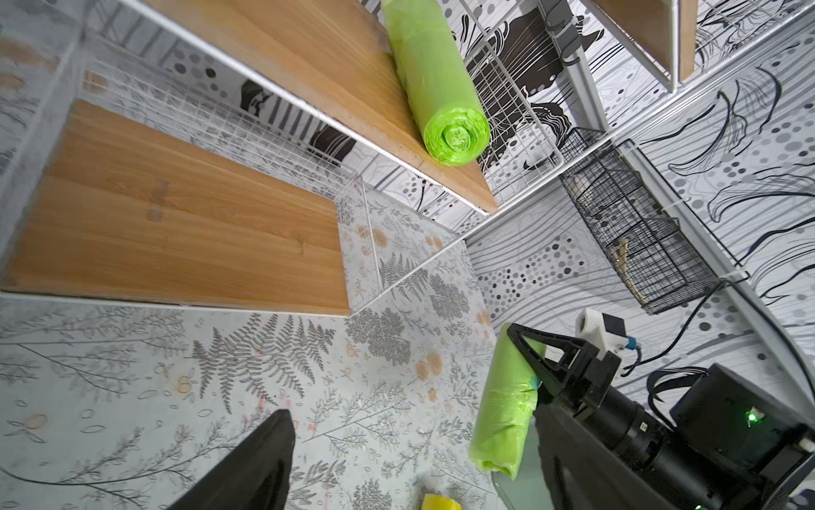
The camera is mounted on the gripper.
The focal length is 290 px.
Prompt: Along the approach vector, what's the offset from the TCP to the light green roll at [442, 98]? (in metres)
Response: Approximately 0.154 metres

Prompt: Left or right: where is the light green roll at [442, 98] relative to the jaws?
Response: Right

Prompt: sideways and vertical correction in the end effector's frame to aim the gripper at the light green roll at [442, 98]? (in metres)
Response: Right 0.020 metres and up 0.090 metres

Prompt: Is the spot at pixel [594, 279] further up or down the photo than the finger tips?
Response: Up

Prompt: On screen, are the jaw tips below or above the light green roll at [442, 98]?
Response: Below

